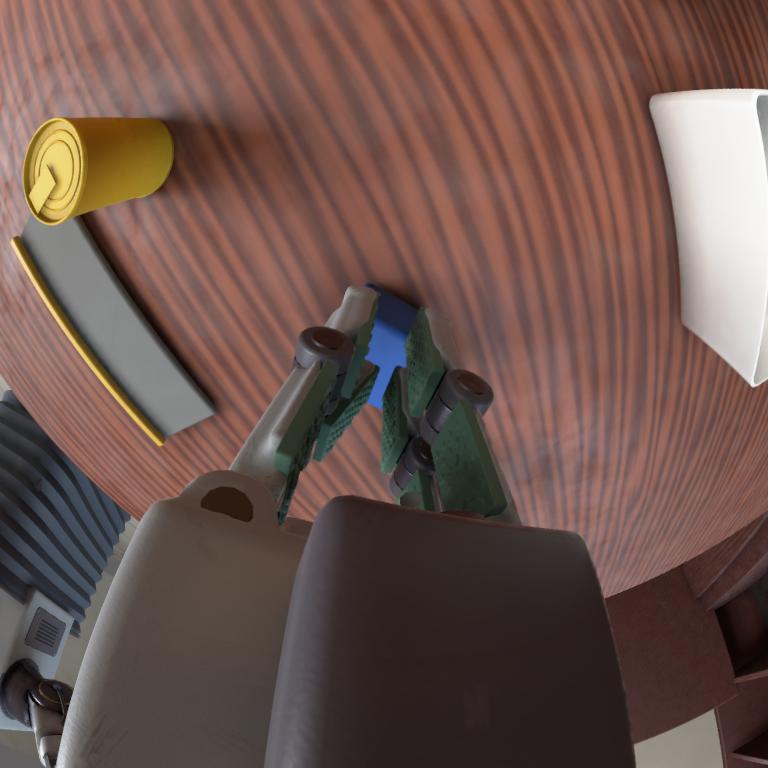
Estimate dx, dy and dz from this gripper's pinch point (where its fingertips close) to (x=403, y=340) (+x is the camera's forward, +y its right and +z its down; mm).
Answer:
(39, 12, -17)

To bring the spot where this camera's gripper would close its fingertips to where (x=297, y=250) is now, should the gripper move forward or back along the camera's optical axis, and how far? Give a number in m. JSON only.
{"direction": "forward", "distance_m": 0.060}

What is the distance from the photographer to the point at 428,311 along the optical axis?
0.132m

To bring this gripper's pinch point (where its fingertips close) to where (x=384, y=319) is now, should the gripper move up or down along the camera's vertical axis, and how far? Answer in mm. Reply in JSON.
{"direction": "up", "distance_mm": 28}

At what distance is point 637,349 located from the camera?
0.226 meters

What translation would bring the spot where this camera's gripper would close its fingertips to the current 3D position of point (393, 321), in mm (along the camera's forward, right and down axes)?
(41, 7, -27)

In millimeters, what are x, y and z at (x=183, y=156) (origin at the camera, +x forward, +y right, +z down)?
(157, -123, -140)

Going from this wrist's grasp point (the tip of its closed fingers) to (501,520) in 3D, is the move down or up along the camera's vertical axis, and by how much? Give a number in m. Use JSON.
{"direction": "down", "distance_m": 0.034}

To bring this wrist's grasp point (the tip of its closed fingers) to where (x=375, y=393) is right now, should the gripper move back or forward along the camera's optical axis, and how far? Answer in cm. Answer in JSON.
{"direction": "forward", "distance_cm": 5.8}

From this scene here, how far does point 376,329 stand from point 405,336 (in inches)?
0.61

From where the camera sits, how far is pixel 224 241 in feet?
0.628

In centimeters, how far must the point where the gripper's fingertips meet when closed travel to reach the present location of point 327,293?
9.9

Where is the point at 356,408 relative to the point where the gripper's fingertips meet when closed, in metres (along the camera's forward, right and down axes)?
(0.001, -0.009, 0.014)

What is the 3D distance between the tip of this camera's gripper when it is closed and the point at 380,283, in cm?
9.2

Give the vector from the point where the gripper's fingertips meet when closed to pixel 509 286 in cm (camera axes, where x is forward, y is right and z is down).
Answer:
(6.9, 8.1, -5.7)

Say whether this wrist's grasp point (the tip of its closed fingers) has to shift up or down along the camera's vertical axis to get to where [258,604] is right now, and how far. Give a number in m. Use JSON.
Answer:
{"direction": "down", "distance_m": 0.032}

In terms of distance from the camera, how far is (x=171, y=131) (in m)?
0.146

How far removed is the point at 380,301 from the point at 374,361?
34 millimetres

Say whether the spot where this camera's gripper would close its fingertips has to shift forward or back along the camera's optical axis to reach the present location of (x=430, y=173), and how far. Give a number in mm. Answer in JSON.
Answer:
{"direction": "forward", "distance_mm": 32}

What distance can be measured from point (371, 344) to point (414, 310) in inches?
1.89
